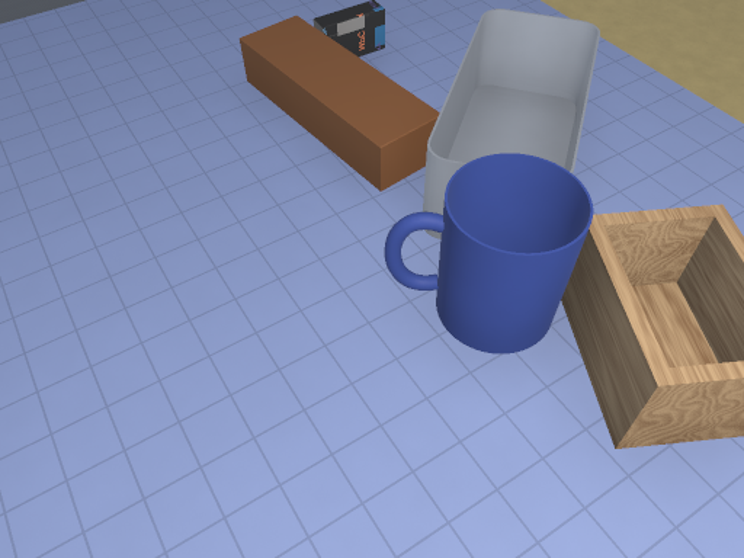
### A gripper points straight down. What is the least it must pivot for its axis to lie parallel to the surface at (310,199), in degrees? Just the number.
90

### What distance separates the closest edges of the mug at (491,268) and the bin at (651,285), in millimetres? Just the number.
5

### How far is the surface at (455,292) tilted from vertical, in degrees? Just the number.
1

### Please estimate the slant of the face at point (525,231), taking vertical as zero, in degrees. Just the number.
1

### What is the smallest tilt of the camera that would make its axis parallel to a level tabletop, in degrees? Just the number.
51

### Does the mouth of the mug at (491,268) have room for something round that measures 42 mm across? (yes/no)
yes

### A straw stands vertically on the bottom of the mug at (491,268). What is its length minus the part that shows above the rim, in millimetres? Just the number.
87

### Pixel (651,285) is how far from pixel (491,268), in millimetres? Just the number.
142

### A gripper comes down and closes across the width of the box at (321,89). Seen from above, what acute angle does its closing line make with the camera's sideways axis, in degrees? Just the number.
38

